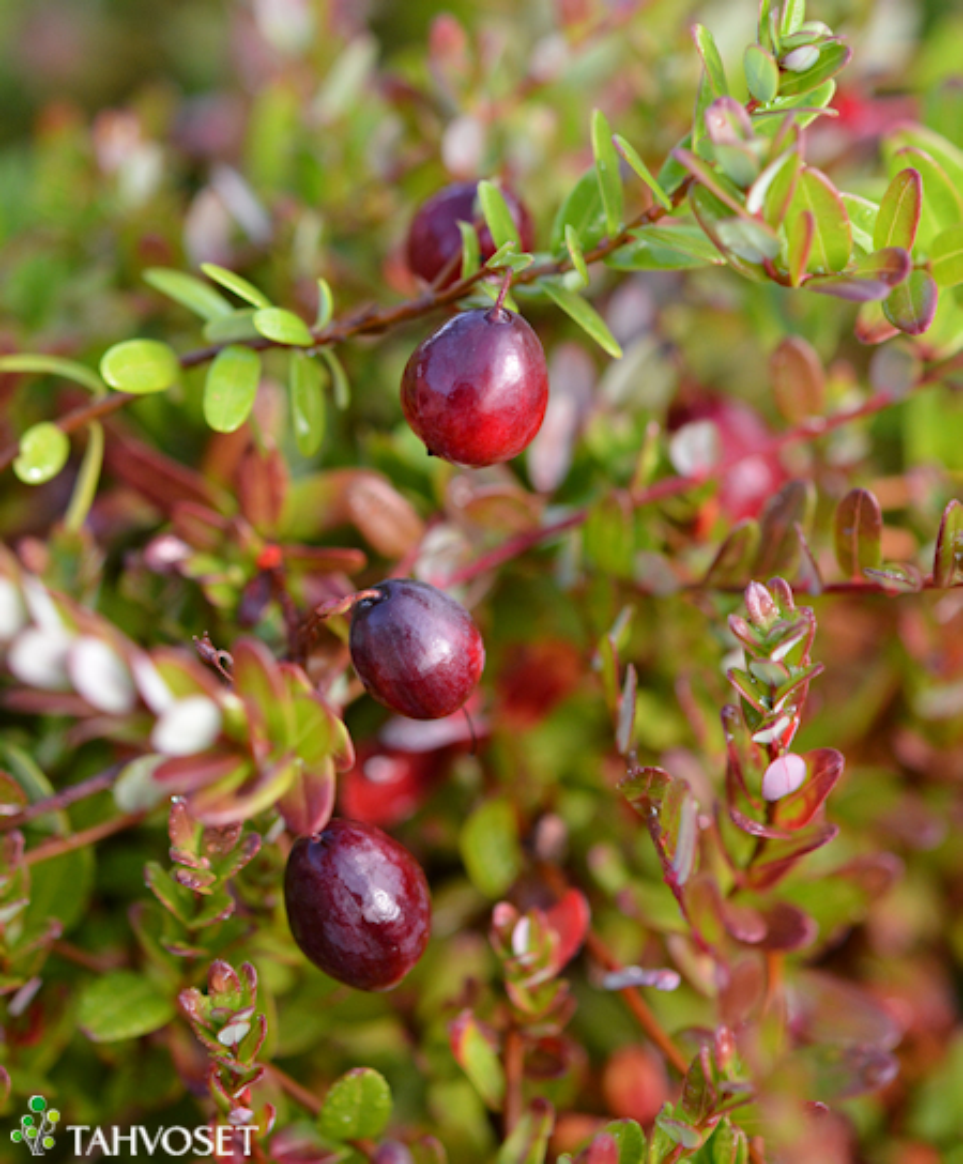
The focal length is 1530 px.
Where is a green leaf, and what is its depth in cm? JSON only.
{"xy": [608, 174], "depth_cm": 16.1}
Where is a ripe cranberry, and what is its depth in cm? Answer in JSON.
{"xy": [358, 904], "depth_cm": 15.2}
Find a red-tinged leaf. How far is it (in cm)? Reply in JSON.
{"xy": [666, 818], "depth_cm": 16.1}
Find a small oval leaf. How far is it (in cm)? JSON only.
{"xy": [232, 388], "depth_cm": 16.8}
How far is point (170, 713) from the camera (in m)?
0.135
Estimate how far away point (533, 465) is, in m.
0.205
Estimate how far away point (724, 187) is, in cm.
14.8
